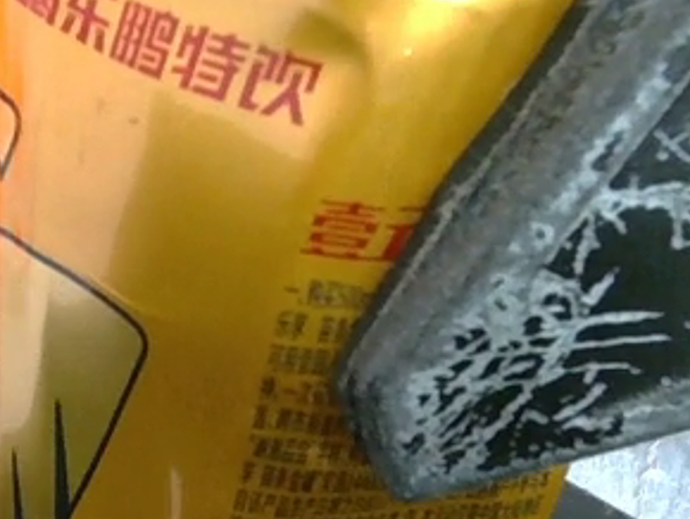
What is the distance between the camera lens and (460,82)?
6.4cm

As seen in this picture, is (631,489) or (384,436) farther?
(631,489)

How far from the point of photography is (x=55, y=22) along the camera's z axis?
6.5 centimetres

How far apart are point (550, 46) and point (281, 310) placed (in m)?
0.03

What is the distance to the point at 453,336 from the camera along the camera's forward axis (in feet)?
0.20

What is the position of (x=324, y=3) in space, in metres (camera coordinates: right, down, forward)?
(-0.001, -0.016, 0.061)

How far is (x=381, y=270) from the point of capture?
0.07 meters

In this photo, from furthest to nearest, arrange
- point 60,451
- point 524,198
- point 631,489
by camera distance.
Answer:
point 631,489, point 60,451, point 524,198

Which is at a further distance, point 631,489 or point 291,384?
point 631,489

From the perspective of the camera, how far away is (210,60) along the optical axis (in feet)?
0.21

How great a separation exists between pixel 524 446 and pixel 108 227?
3.4cm

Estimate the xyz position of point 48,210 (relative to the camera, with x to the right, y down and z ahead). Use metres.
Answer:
(-0.023, -0.004, 0.070)

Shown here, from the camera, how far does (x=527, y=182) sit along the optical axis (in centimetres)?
5.9

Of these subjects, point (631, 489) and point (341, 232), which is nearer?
point (341, 232)

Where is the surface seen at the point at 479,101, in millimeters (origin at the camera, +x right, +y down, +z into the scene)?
(9, -11, 65)

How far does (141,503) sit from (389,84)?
41mm

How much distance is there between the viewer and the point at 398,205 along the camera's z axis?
6.7 centimetres

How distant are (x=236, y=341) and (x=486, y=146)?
0.02 m

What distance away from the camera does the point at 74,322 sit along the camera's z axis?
0.238ft

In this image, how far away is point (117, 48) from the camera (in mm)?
64

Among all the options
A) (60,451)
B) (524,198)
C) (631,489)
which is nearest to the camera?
(524,198)
